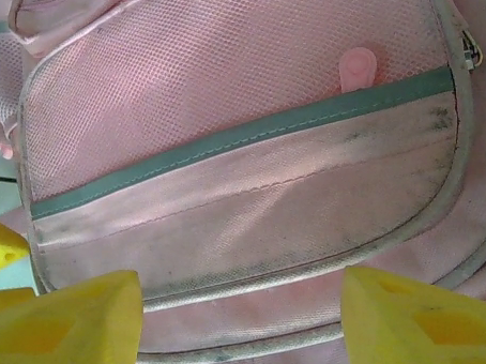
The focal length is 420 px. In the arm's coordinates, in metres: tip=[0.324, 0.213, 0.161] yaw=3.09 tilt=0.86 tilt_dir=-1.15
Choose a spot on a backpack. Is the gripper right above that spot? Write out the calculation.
Backpack: at (241, 87)
Spot straight below the gripper: (323, 276)
Gap right in the image ≈ -0.030 m
Gap up in the image ≈ 0.077 m
Image right, in the arm's axes = (cos(yaw), sin(yaw)) = (cos(3.09), sin(3.09)) = (-0.999, 0.052)
Image up, in the arm's axes = (-sin(yaw), cos(yaw)) = (-0.052, -0.999)
Move = gap right × image right + gap up × image up = -0.030 × (-0.999, 0.052) + 0.077 × (-0.052, -0.999) = (0.026, -0.078) m
Goal = tip + move = (0.324, 0.213) + (0.026, -0.078) = (0.350, 0.135) m
Distance to move = √(0.026² + (-0.078)²) = 0.082 m
Lined up (within 0.02 m)? 0.082 ≥ 0.02, so no
